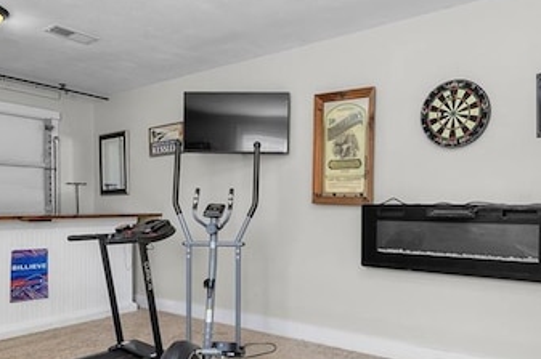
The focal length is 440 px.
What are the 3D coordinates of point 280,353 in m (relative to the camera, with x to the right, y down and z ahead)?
(0.08, 1.36, 3.31)

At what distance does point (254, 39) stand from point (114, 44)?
1.21m

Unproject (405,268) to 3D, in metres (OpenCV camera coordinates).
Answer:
(0.99, 0.65, 3.09)

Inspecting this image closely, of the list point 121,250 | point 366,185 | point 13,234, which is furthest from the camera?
point 121,250

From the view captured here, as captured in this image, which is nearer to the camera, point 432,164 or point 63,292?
point 432,164

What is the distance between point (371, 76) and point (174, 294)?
119 inches

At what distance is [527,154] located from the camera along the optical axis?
8.88 ft

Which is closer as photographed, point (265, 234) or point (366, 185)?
point (366, 185)

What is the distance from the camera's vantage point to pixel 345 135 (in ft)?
11.5

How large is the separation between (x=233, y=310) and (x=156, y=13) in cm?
260

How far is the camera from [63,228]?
4.24 m

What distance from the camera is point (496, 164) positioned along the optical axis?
2.81 metres

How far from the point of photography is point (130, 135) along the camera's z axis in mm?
5269

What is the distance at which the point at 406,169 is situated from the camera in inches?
126

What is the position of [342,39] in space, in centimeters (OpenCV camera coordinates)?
(60, -111, 360)

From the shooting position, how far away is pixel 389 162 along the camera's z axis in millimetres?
3279

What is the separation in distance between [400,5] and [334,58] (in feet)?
2.31

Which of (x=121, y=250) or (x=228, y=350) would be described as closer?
(x=228, y=350)

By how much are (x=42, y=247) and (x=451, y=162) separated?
11.8 ft

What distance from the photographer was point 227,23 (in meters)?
3.42

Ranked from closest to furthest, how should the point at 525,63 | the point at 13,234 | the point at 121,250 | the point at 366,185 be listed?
the point at 525,63 → the point at 366,185 → the point at 13,234 → the point at 121,250

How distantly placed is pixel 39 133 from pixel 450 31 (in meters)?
4.52

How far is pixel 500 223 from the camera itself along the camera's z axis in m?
2.72
